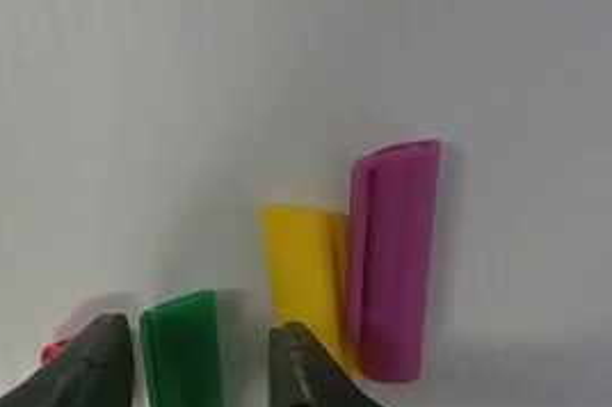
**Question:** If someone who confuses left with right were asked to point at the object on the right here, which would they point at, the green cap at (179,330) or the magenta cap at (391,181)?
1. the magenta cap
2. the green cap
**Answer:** 2. the green cap

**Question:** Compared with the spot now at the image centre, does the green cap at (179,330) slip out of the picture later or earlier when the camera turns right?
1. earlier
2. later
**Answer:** 1. earlier

